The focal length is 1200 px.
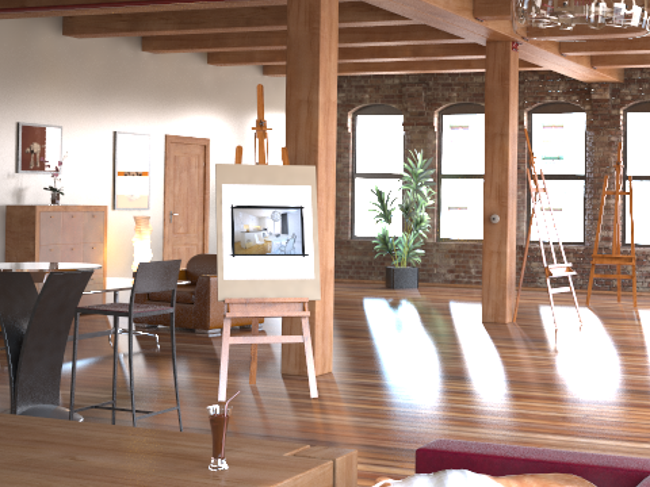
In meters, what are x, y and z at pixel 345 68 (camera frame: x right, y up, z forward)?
(0.30, 2.50, 17.05)

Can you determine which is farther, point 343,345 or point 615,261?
point 615,261

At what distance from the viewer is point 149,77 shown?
50.1 ft

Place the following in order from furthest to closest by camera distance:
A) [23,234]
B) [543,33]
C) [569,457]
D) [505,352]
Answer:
[23,234]
[505,352]
[543,33]
[569,457]

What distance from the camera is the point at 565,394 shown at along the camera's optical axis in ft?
27.2

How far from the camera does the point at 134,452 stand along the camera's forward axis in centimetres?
380

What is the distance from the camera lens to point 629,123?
1725 cm

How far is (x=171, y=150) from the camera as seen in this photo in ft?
51.7

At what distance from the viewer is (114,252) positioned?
48.5 ft

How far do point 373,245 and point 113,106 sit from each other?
5.74m

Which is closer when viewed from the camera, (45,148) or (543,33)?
(543,33)

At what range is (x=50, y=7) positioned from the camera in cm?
1116

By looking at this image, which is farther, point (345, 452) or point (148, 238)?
point (148, 238)

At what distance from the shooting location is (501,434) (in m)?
6.86

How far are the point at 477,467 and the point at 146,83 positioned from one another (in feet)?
40.3

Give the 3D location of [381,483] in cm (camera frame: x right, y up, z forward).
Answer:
(15, -64, 323)

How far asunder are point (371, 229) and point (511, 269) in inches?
248

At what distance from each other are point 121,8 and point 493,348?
4801 mm

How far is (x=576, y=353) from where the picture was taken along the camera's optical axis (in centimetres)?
1047

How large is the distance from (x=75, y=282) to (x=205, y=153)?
9359 mm

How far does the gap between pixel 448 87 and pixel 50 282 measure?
1213 centimetres

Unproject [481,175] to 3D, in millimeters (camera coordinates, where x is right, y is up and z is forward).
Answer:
(2407, 1051, 18313)

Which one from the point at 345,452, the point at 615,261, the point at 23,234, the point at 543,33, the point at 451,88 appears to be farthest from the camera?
the point at 451,88
